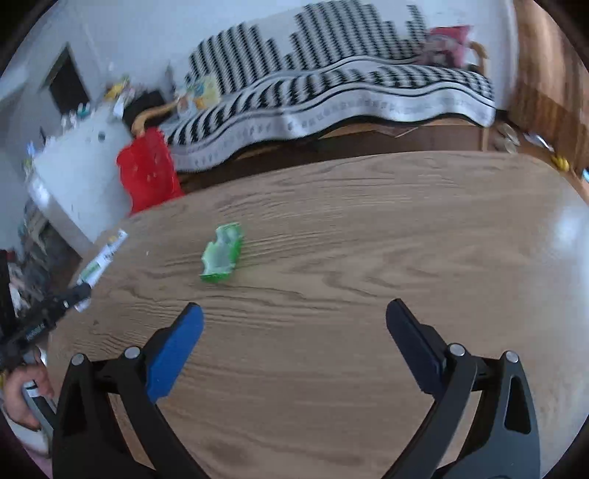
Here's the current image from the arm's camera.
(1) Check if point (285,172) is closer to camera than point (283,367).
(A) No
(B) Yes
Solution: A
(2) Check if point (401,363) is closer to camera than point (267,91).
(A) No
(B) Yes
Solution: B
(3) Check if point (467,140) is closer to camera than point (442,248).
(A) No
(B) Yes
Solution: A
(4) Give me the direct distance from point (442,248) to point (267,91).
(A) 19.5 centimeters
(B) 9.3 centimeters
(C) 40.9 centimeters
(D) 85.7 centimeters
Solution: D
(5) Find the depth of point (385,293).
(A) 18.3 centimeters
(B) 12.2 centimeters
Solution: A
